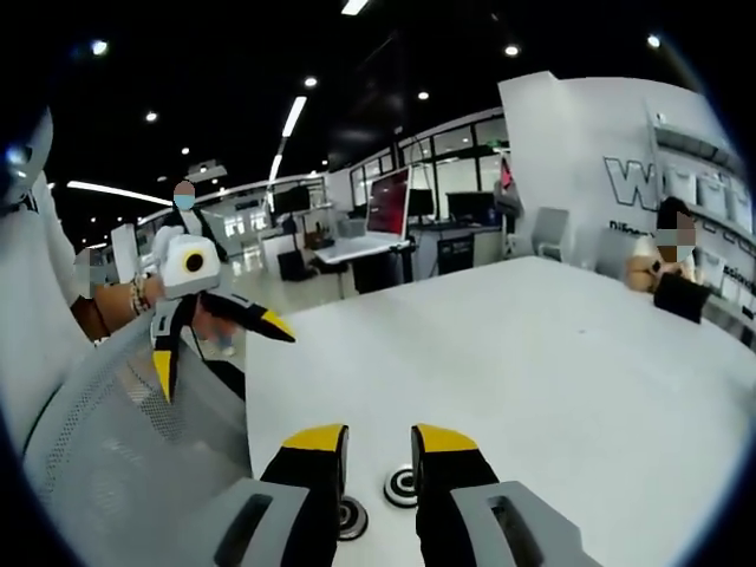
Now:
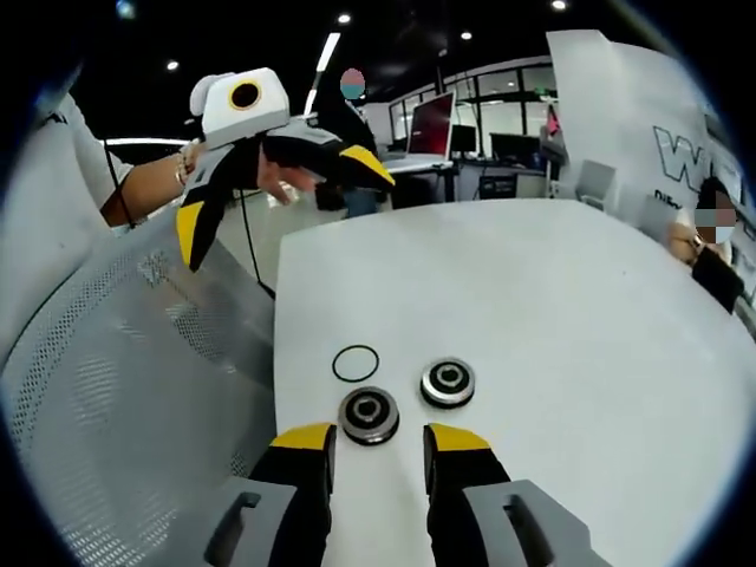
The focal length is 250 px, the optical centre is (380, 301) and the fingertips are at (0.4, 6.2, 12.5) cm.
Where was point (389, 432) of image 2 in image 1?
[361, 529]
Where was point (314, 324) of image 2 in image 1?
[288, 420]
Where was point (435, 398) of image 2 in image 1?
[397, 501]
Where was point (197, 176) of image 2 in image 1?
[159, 323]
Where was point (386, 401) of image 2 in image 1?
[355, 506]
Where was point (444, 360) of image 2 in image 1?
[402, 469]
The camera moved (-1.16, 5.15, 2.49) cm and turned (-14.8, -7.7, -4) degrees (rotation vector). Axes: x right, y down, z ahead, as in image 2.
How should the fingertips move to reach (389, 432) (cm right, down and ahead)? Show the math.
In image 1: (361, 529)
Lens distortion: too large to triangulate
Depth by eye ≈ 15.4 cm
Right of the camera ≈ 0.6 cm
Down from the camera ≈ 9.0 cm
Offset = (right, down, depth) - fingertips = (0.6, 9.0, 15.4) - (0.4, 6.2, 12.5) = (0.2, 2.8, 2.9) cm
Would closing now pinch that exact spot? no
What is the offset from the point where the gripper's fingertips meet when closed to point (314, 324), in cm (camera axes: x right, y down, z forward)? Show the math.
In image 1: (288, 420)
Lens distortion: too large to triangulate
Depth by eye ≈ 27.3 cm
Right of the camera ≈ -7.4 cm
Down from the camera ≈ 2.6 cm
Offset = (right, down, depth) - fingertips = (-7.4, 2.6, 27.3) - (0.4, 6.2, 12.5) = (-7.8, -3.6, 14.8) cm
Would closing now pinch that exact spot? no
